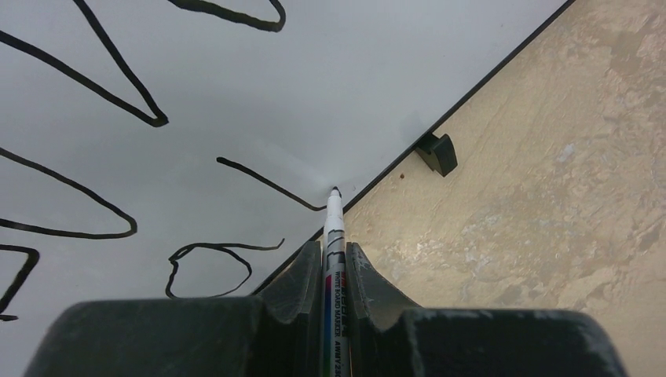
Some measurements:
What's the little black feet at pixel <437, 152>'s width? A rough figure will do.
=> Something like 3 centimetres.
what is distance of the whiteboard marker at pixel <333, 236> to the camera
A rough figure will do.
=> Looks like 14 centimetres.
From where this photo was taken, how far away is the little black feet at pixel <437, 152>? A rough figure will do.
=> The depth is 20 centimetres.
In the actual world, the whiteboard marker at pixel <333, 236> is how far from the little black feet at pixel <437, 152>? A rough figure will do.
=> Just about 10 centimetres.
